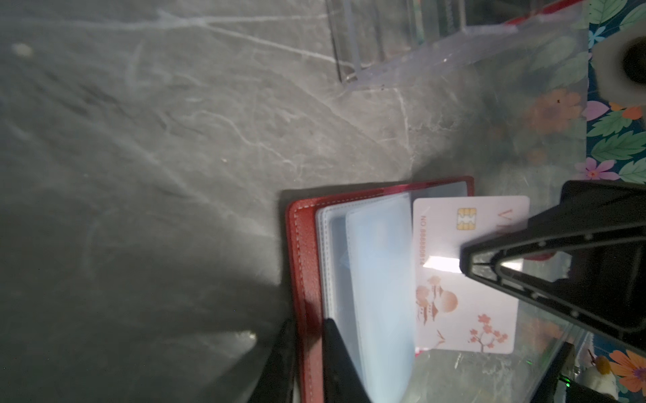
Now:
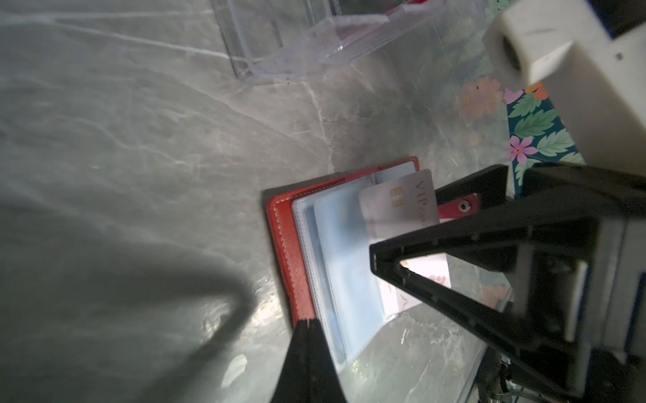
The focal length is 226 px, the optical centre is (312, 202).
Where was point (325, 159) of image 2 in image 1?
[406, 168]
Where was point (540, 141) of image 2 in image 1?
[624, 167]
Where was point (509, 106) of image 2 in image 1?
[589, 123]
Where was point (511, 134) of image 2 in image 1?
[587, 155]
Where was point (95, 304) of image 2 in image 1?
[213, 285]
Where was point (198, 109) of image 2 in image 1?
[306, 111]
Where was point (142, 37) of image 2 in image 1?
[269, 40]
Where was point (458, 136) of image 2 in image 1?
[533, 154]
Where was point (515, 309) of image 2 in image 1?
moved
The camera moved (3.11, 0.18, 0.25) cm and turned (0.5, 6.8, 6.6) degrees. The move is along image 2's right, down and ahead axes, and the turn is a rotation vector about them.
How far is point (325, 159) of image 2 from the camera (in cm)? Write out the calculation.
Match in image 1: (406, 168)
Lens distortion: small
With the camera's turn undone = (406, 168) rotated by (-0.5, -6.8, -6.6) degrees = (372, 163)
Shift in x = 372 - 325 = 47 px
Pixels from centre = 372 - 312 = 60 px
Depth = (focal length * move right - pixels from centre * move ahead) / shift = (226 * 3.11 - 60 * 0.25) / 47 = (702.86 - 15) / 47 = 687.86 / 47 = 14.6 cm
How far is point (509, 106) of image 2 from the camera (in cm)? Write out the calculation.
Match in image 1: (589, 123)
Lens distortion: small
With the camera's turn undone = (589, 123) rotated by (-0.5, -6.8, -6.6) degrees = (521, 108)
Shift in x = 521 - 509 = 12 px
Pixels from centre = 521 - 312 = 209 px
Depth = (focal length * move right - pixels from centre * move ahead) / shift = (226 * 3.11 - 209 * 0.25) / 12 = (702.86 - 52.25) / 12 = 650.61 / 12 = 54.2 cm
